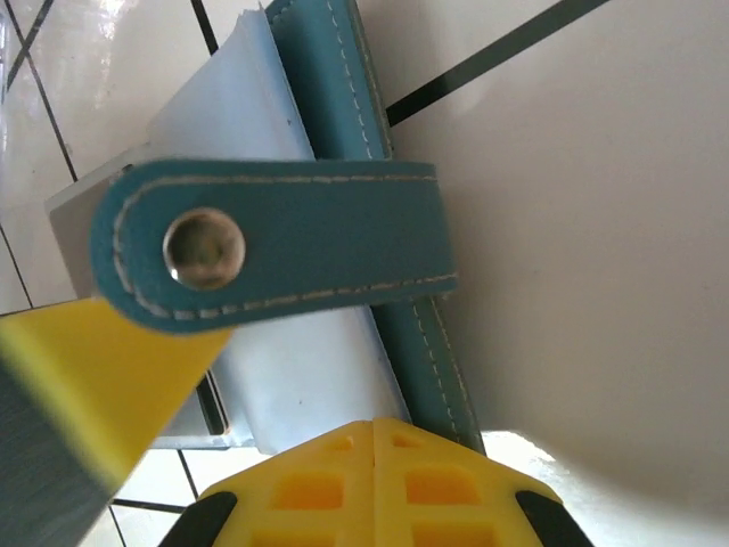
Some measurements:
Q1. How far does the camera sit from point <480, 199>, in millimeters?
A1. Approximately 87 millimeters.

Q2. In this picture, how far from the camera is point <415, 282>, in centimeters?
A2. I'd estimate 7.0 centimeters.

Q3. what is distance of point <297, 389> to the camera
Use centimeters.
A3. 10.5 centimeters.

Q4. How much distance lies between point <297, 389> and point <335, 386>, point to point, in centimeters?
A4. About 1.3 centimeters.

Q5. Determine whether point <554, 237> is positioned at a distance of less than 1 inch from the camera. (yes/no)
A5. no

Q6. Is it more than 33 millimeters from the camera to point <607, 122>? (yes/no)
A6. yes

